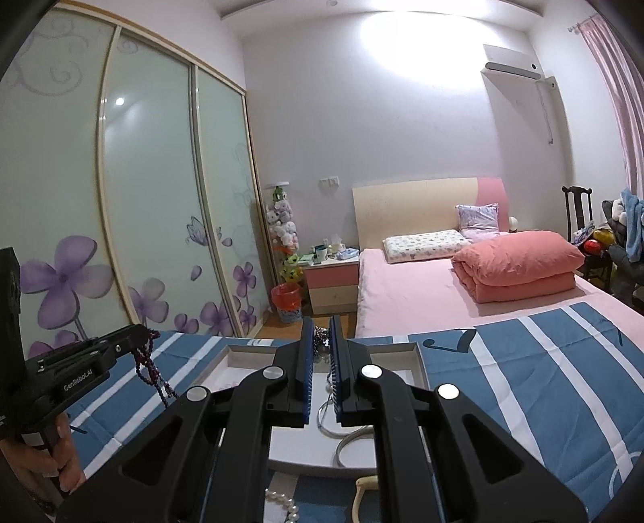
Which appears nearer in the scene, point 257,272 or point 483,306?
point 483,306

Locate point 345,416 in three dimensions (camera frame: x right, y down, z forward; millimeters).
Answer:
(7, 48, 65)

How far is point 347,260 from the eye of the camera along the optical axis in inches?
78.06

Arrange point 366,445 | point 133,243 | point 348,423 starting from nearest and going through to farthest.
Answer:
point 348,423 → point 366,445 → point 133,243

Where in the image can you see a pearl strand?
(293, 509)

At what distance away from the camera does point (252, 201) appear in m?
2.17

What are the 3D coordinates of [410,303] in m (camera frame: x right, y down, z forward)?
(0.436, 0.211, 1.158)

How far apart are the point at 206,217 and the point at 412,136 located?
183.7 centimetres

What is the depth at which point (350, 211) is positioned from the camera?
220.1cm

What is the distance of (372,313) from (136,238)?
1.20 meters

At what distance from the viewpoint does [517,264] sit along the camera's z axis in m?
0.88

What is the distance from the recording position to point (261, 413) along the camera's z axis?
58 millimetres

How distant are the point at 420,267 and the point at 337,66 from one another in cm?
201.1

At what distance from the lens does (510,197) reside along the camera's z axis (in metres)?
1.85

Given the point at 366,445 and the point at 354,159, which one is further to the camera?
the point at 354,159

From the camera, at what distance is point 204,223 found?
151.0 centimetres

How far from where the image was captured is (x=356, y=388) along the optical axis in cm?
7.4

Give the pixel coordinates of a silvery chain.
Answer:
(321,342)

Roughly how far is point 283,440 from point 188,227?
1.41 metres
